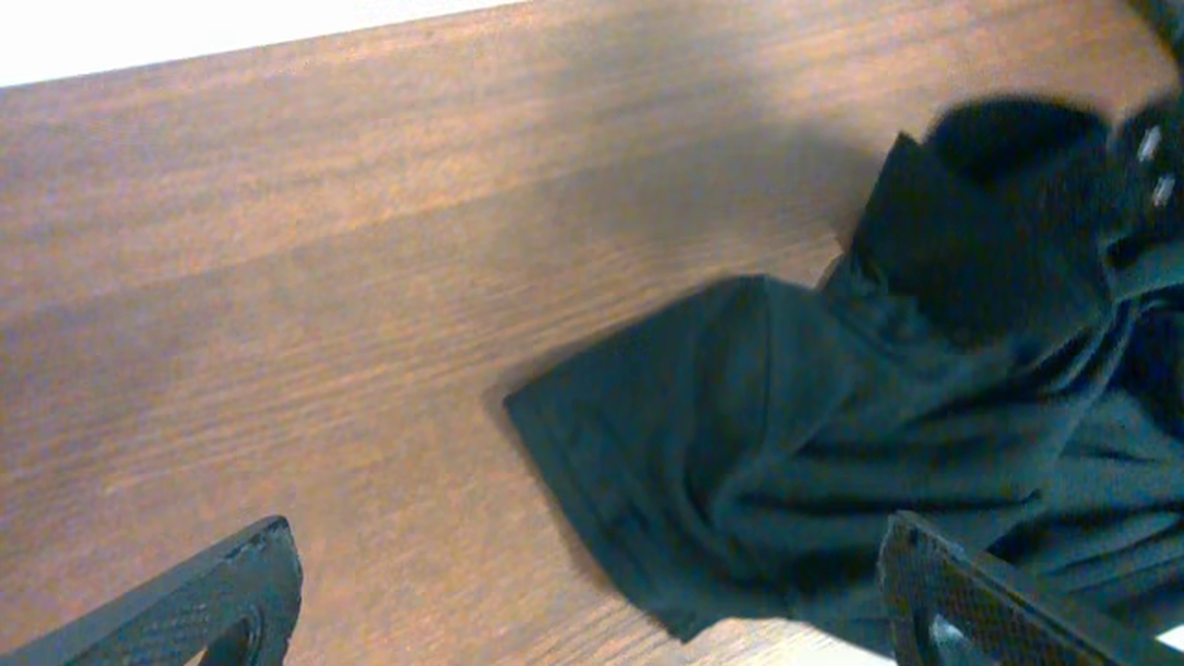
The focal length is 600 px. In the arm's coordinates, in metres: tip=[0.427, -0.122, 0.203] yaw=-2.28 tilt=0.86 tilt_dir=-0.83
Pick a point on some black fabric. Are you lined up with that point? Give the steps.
Black fabric: at (951, 387)
Spot straight below the gripper: (531, 571)
Offset right in the picture ≈ 0.240 m
Offset up in the picture ≈ 0.102 m
Picture right, in the arm's axes = (cos(yaw), sin(yaw)) = (cos(-2.28), sin(-2.28)) = (-0.651, -0.759)
Picture up, in the arm's axes = (-sin(yaw), cos(yaw)) = (0.759, -0.651)
Move = offset right × picture right + offset up × picture up = 0.240 × (-0.651, -0.759) + 0.102 × (0.759, -0.651) = (-0.079, -0.249) m
Target = tip + move = (0.427, -0.122) + (-0.079, -0.249) = (0.348, -0.371) m
Distance to move = √((-0.079)² + (-0.249)²) = 0.261 m
Lined up (within 0.02 m)? 0.261 ≥ 0.02, so no
